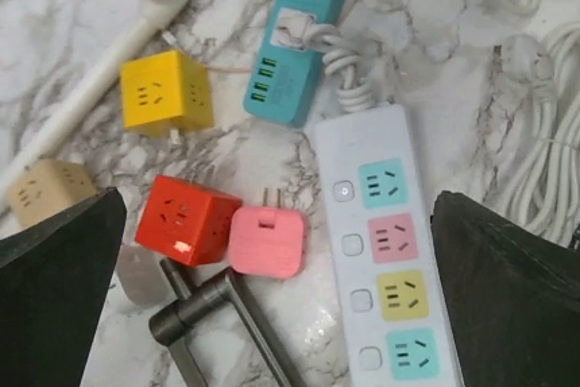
> In a Cartesian frame with y pointing up over the image, would subtracting the y of the red cube at (189, 216) from the y of the yellow cube at (166, 93) give a negative or positive number?
Positive
> Would a small pan to the left move the red cube at (189, 216) closer to the edge of the picture?
No
> The yellow cube at (166, 93) lands on which side, right or left, if the image is flipped top-to-bottom?
Left
> Viewing this photo on a small screen that starts at the top and scrolls down, which of the red cube at (189, 216) or the yellow cube at (166, 93) comes into view first?
The yellow cube
> From the camera's view, does putting your hand on the right side of the yellow cube at (166, 93) and pushing move the yellow cube at (166, 93) toward the pink cube at (267, 242)?
No
> Which of right or left would make the claim 'the red cube at (189, 216) isn't on the gripper's ___' a lie, judging by the camera view?
Left
